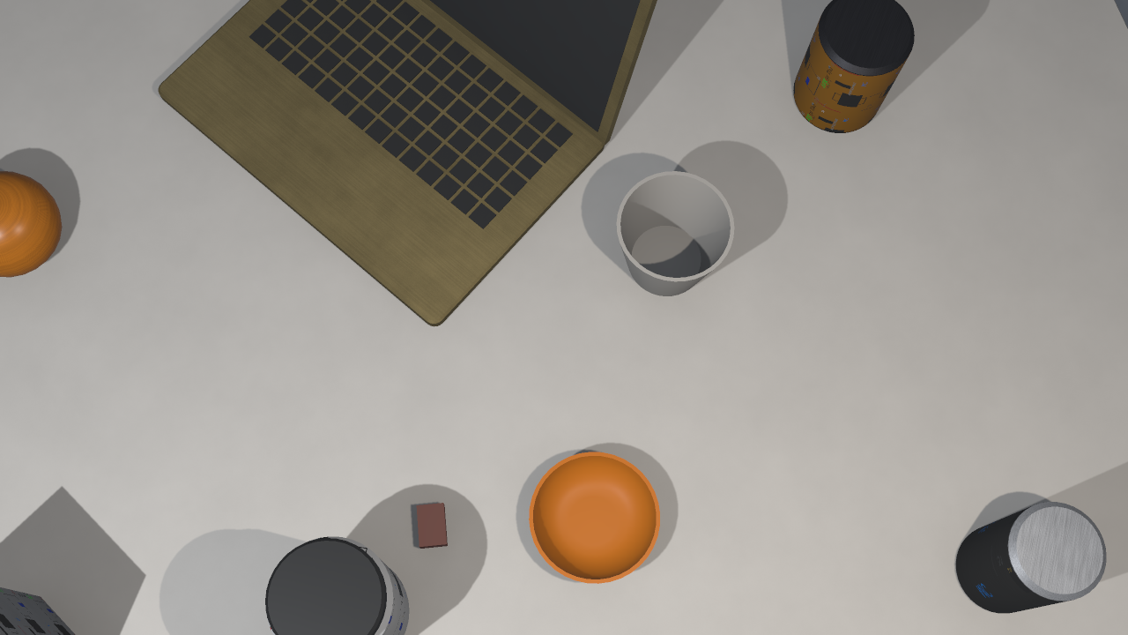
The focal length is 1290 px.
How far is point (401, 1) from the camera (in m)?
1.095
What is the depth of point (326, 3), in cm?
109.2
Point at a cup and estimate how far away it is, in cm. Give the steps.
Position in the image: (673, 231)
Opposite edges: (622, 250), (731, 211)
Size in the image = √((731 − 622)² + (250 − 211)²) = 116 px
Actual size ≈ 9.5 cm
Distance from the camera = focal length × actual size / size in the image = 1290 × 9.5 / 116 = 105.6 cm
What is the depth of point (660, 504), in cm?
98.5
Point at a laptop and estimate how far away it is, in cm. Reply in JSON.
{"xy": [415, 121], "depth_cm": 106.1}
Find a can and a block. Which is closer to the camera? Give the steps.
Can: pixel (1032, 559), depth ≈ 85.7 cm
Block: pixel (432, 526), depth ≈ 96.6 cm
Comparison: 85.7 < 96.6
Answer: can
